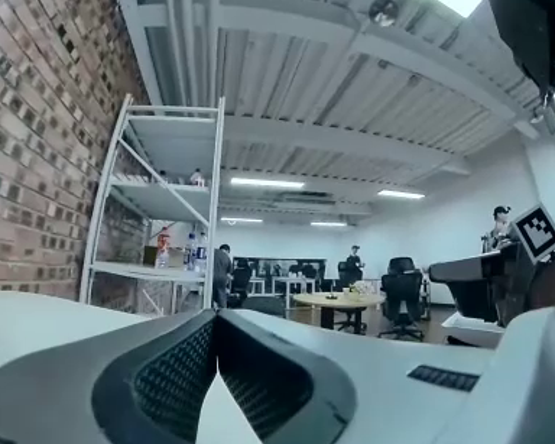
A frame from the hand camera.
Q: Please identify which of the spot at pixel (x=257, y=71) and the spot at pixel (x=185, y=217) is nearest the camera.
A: the spot at pixel (x=185, y=217)
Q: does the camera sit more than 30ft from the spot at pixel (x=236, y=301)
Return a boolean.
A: false
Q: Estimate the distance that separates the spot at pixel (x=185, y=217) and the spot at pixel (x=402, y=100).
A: 9.8ft
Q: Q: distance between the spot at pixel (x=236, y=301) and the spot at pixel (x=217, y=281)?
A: 2.9ft
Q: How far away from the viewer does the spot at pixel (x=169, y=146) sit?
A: 4.4ft
